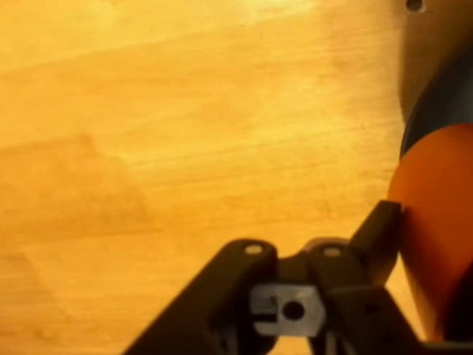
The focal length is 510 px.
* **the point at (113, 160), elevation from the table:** 0 in
